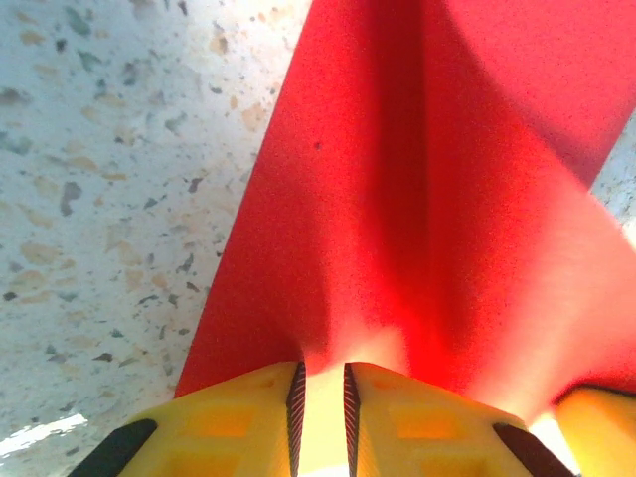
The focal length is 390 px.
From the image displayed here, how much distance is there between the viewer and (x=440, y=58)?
0.072 metres

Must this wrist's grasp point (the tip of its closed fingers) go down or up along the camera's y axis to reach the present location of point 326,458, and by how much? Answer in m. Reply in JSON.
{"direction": "down", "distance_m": 0.030}

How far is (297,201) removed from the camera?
0.231 ft

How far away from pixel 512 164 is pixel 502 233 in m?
0.016

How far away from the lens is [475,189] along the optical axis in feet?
0.286

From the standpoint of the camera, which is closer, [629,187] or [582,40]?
[582,40]

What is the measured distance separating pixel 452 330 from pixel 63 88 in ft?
0.313

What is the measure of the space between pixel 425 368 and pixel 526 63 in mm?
80

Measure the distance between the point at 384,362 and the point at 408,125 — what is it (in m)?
0.061

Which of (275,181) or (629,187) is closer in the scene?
(275,181)

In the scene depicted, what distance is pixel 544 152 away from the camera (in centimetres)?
9.6

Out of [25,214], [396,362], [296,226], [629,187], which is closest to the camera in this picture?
[25,214]

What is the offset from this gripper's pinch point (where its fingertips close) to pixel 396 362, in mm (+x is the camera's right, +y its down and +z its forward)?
(20, -1, 12)

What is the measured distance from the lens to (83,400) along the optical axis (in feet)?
0.224

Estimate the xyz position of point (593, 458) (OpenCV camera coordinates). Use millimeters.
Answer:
(61, 49, 85)

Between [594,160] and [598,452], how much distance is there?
80 millimetres

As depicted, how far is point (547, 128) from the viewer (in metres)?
0.097

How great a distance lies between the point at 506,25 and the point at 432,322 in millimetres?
70

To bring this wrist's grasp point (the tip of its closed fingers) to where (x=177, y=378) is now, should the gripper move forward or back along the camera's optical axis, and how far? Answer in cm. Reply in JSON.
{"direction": "back", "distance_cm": 1.7}

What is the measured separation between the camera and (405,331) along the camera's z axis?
10.0cm

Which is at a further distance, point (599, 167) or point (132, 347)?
point (599, 167)

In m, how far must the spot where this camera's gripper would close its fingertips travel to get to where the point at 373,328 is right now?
0.017

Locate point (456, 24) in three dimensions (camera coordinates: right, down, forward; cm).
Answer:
(2.6, -4.0, 7.1)

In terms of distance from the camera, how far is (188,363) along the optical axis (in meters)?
0.076

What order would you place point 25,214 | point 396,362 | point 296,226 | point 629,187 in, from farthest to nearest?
point 629,187
point 396,362
point 296,226
point 25,214

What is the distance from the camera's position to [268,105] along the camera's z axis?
0.062 meters

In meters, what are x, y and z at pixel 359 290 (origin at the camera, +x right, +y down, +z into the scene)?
(0.009, 0.012, 0.087)
